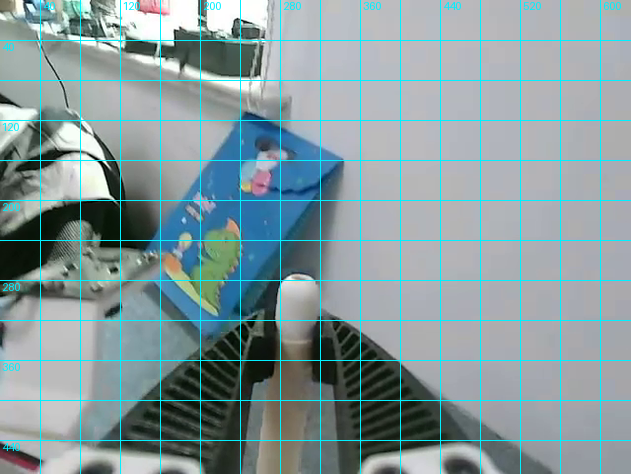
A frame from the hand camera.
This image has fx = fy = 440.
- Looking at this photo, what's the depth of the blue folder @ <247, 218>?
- 58.6 cm
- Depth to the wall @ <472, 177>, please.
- 44.3 cm
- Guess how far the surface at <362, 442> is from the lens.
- 8.1 cm
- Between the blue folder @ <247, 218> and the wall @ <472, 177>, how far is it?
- 28.9 cm
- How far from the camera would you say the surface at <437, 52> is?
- 45.1 cm
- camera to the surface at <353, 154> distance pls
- 54.4 cm
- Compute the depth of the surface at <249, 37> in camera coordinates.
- 76.6 cm
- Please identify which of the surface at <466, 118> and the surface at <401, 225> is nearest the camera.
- The surface at <466, 118>
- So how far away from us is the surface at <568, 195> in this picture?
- 38.7 cm
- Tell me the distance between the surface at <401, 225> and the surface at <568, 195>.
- 17.4 cm
